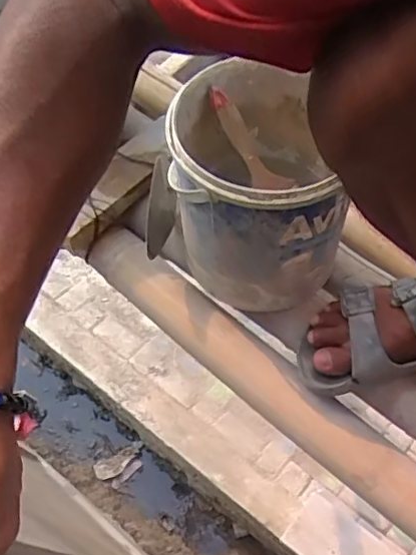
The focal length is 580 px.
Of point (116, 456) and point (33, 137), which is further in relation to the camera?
point (116, 456)

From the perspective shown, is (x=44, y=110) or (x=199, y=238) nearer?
(x=44, y=110)

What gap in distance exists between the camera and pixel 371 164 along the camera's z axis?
30.5cm

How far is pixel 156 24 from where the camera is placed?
0.293m

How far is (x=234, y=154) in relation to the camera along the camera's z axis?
659mm

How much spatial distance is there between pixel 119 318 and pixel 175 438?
51.6 cm

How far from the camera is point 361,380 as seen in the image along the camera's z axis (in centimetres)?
56.9

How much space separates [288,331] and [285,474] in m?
1.369

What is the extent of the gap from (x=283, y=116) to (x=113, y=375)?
159.5 cm

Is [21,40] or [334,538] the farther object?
[334,538]

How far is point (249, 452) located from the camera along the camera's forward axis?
6.353 ft

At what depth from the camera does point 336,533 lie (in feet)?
5.429

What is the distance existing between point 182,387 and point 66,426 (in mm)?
546

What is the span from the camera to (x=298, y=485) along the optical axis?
1.850 metres

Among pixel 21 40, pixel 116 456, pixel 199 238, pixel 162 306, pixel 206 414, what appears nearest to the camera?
pixel 21 40

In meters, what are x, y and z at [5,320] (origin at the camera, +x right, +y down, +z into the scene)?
(-0.092, 0.020, 0.272)

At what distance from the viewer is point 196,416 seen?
6.590ft

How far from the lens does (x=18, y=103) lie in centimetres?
28.6

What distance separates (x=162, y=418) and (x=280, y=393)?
148.7 centimetres

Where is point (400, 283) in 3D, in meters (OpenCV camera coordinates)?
(0.201, 0.006, 0.591)

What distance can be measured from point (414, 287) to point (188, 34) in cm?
37.6

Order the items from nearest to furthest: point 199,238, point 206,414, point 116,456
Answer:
point 199,238 → point 206,414 → point 116,456

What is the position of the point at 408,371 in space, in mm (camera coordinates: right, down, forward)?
(205, 95, 568)
